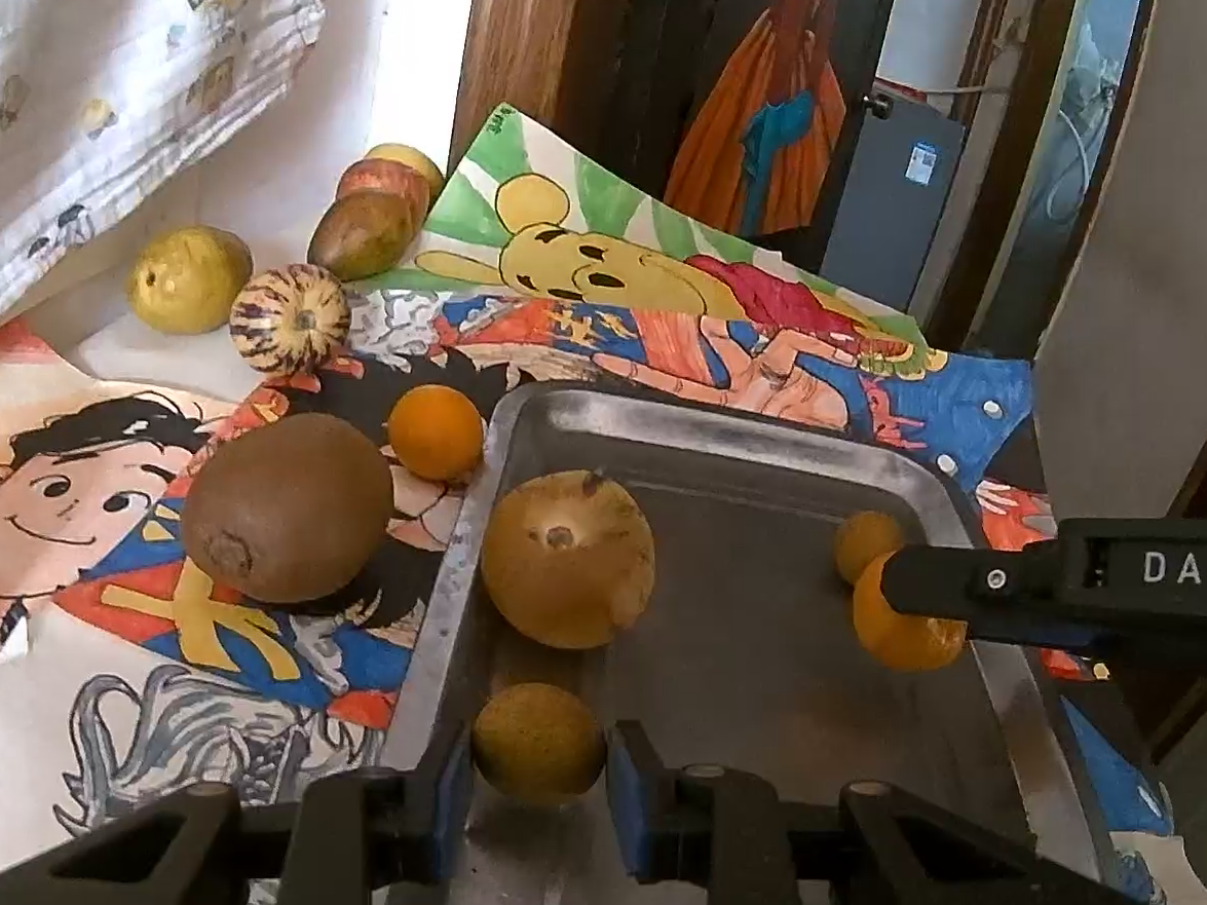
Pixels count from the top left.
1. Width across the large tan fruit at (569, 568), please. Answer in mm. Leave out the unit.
48
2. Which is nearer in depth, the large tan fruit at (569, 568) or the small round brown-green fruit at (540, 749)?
small round brown-green fruit
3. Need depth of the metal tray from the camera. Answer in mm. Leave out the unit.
227
